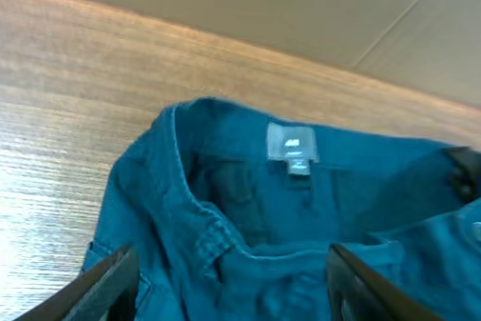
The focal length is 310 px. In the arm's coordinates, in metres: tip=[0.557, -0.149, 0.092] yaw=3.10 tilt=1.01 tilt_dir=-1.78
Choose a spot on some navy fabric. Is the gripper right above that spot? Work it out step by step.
Navy fabric: pixel (255, 269)
Where the gripper would land: (201, 281)
Error right in the image ≈ 0.021 m
Error up in the image ≈ 0.004 m
Image right, in the arm's axes = (cos(yaw), sin(yaw)) = (cos(3.10), sin(3.10)) = (-0.999, 0.042)
Image up, in the arm's axes = (-sin(yaw), cos(yaw)) = (-0.042, -0.999)
Move = error right · image right + error up · image up = 0.021 · (-0.999, 0.042) + 0.004 · (-0.042, -0.999) = (-0.021, -0.003) m
Goal = tip + move = (0.557, -0.149) + (-0.021, -0.003) = (0.536, -0.152) m
Length of the move = √((-0.021)² + (-0.003)²) = 0.021 m
Lined up (within 0.02 m)? 0.021 ≥ 0.02, so no
